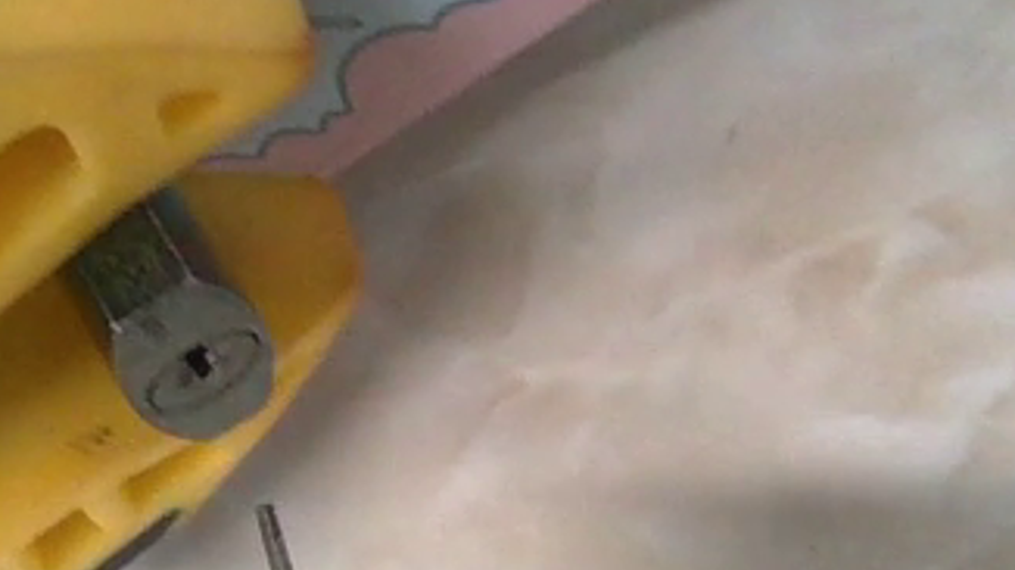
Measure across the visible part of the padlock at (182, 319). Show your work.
Physical size ≈ 1.2 cm
Edges: (113, 366), (235, 285)
Size in the image = √((235 - 113)² + (366 - 285)²) = 146 px
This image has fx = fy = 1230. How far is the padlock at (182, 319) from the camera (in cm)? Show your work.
Depth = focal length · physical size / size in the image = 1230 · 1.2 / 146 = 10.1 cm
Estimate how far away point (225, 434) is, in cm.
11.4
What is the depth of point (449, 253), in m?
0.164
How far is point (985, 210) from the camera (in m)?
0.117
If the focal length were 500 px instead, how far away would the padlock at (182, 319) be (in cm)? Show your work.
Depth = focal length · physical size / size in the image = 500 · 1.2 / 146 = 4.1 cm
